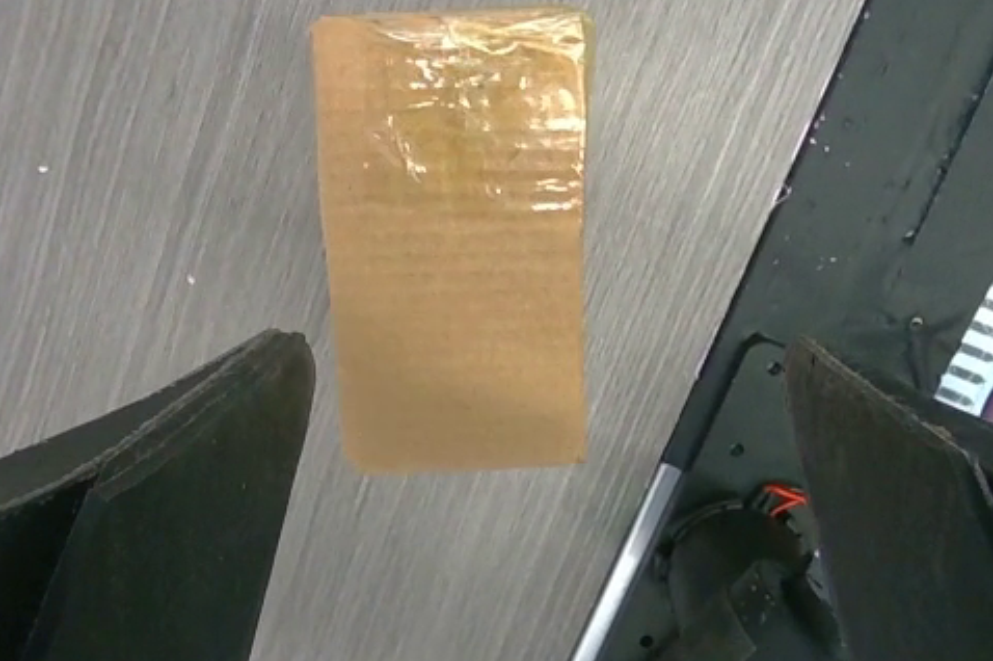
Work out how long the cardboard located at (449,113) is. Measure in meters. 0.089
Would you mind estimating how wide the cardboard located at (449,113) is in meters? 0.049
Estimate depth: the cardboard located at (449,113). Measure in meters. 0.152
